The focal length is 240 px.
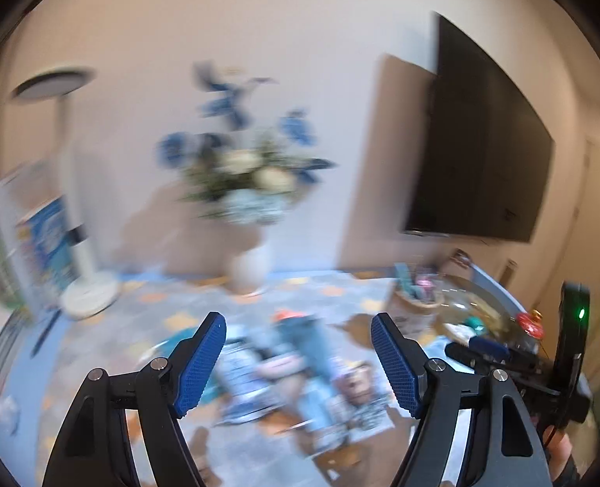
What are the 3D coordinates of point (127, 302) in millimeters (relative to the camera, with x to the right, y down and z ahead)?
(-326, 108, 358)

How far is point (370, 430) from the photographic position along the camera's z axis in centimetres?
22.9

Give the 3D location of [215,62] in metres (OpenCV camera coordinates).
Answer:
(-0.135, -0.295, 0.290)

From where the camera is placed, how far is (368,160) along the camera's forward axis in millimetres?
456

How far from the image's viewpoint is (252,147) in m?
0.380

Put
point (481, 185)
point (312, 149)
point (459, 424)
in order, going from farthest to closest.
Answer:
point (481, 185), point (312, 149), point (459, 424)

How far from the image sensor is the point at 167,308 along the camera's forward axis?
370 mm

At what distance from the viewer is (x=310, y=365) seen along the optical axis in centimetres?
26.7

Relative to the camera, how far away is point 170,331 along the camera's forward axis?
331 mm

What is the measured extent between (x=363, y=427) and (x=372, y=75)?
1.894ft

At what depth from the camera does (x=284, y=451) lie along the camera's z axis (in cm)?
20.2

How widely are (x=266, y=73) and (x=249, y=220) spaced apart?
252mm

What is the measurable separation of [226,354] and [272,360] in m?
0.061

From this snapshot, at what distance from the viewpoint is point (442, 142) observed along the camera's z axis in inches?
15.67

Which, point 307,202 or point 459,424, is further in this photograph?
point 307,202

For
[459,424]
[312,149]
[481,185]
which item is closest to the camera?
[459,424]

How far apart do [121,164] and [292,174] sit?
315 millimetres

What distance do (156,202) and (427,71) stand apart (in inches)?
25.18

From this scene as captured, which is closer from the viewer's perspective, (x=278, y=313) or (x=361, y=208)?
(x=278, y=313)

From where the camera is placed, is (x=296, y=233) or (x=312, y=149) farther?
(x=296, y=233)

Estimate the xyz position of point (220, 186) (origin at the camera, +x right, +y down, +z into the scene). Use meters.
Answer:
(-0.123, -0.089, 0.351)

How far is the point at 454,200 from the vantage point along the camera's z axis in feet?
1.549

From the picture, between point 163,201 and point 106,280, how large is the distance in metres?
0.218
